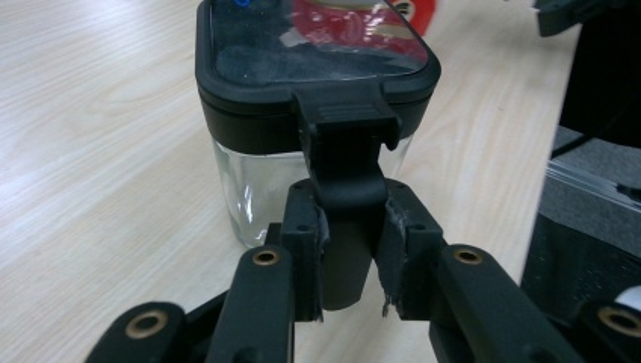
Input: Give the 3D distance separating the spot at pixel (348,348) and the spot at pixel (213,162). Measure in cm. Just the number.
Output: 11.9
Input: what is distance between the spot at pixel (198,283) and the spot at pixel (529,177)
Measure in cm. Just the number.
Output: 19.4
Input: Camera-to-spot at pixel (529,177) range, in cm? Just the number.
Output: 19.8
Input: Report the depth value at the spot at pixel (14,183). Measure in cm. Just the number.
Output: 16.6
